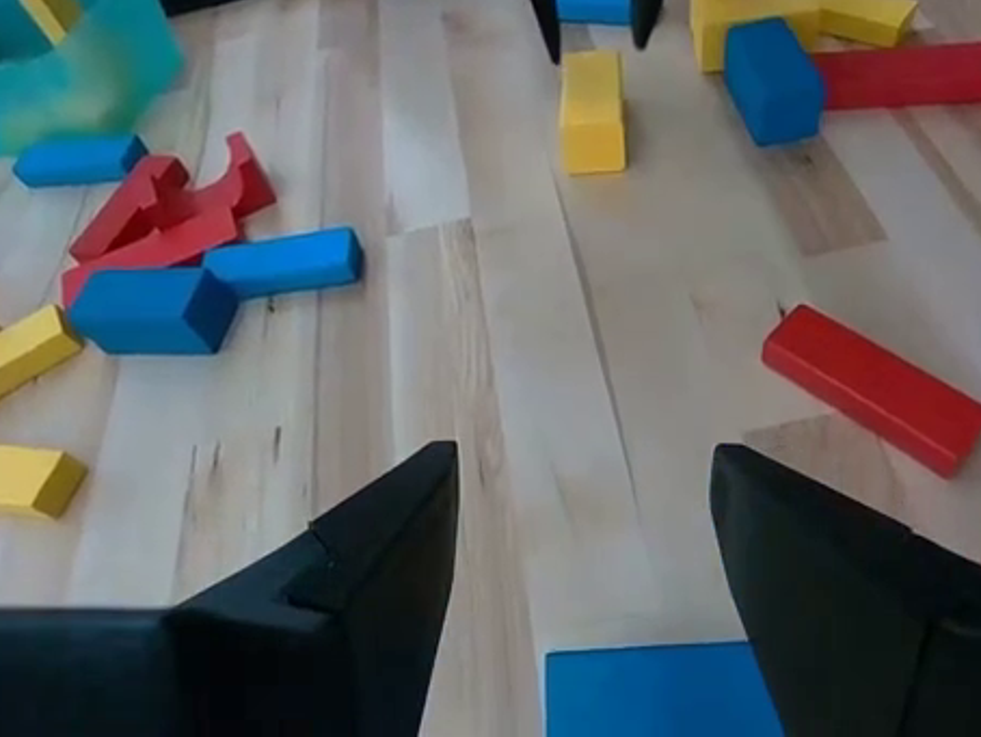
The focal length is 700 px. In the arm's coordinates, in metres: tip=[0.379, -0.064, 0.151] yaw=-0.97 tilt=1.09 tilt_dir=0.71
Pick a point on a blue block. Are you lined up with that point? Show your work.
Blue block: pixel (662, 690)
Spot straight below the gripper: (649, 700)
Error right in the picture: about 0.004 m
Error up in the picture: about 0.002 m
Picture right, in the arm's axes = (cos(yaw), sin(yaw)) = (cos(-0.97), sin(-0.97)) = (0.565, -0.825)
Picture up, in the arm's axes = (-sin(yaw), cos(yaw)) = (0.825, 0.565)
Move = error right * picture right + error up * picture up = 0.004 * (0.565, -0.825) + 0.002 * (0.825, 0.565) = (0.004, -0.002) m
Goal = tip + move = (0.379, -0.064) + (0.004, -0.002) = (0.383, -0.066) m
Length of the move = sqrt(0.004^2 + (-0.002)^2) = 0.004 m
Lined up (within 0.02 m)? 0.004 < 0.02, so yes
